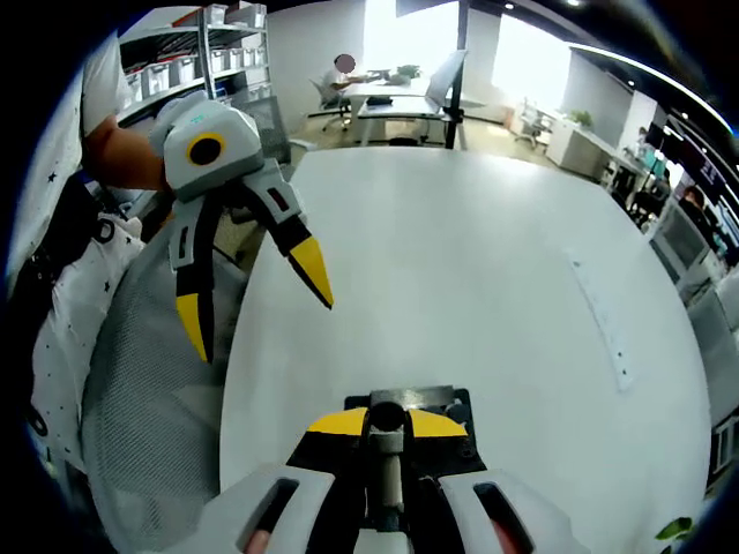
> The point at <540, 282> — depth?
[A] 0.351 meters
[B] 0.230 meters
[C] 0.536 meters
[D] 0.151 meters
[A] 0.351 meters
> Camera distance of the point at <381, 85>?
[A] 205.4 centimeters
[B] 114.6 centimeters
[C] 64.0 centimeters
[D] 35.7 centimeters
[A] 205.4 centimeters
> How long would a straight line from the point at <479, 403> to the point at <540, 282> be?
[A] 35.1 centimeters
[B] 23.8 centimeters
[B] 23.8 centimeters
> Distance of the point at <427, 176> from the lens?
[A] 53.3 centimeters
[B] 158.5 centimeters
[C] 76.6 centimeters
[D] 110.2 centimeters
[A] 53.3 centimeters
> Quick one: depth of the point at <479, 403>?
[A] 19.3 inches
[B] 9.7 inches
[B] 9.7 inches
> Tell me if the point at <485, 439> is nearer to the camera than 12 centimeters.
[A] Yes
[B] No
[B] No
